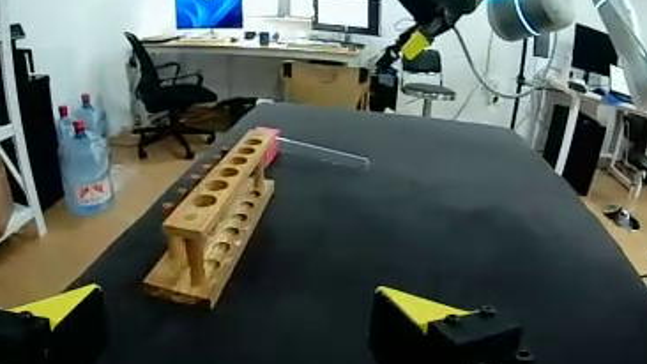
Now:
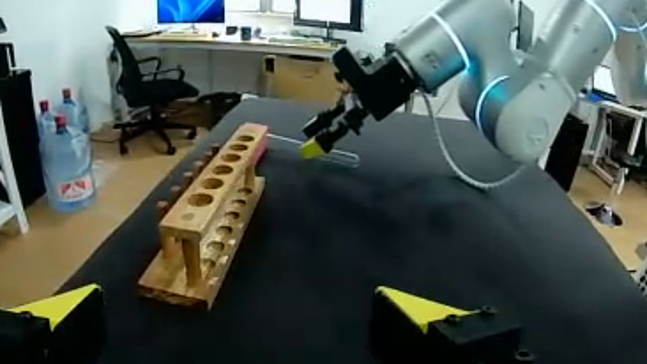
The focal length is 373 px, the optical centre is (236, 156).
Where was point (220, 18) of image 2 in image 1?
[238, 23]
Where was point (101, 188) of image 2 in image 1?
[119, 192]
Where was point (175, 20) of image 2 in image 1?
[194, 25]
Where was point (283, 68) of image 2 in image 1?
[301, 72]
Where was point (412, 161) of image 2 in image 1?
[424, 165]
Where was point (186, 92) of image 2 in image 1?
[205, 97]
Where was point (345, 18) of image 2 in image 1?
[363, 22]
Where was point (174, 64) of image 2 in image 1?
[192, 69]
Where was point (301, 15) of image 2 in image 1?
[319, 19]
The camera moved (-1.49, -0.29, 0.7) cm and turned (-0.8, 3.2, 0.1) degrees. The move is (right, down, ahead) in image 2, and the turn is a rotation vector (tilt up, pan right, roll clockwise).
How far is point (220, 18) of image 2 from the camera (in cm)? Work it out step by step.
Match in image 1: (238, 23)
Lens distortion: too large to triangulate
Estimated depth ≈ 282.4 cm
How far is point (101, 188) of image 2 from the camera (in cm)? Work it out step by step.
Match in image 1: (119, 192)
Lens distortion: too large to triangulate
Estimated depth ≈ 202.9 cm
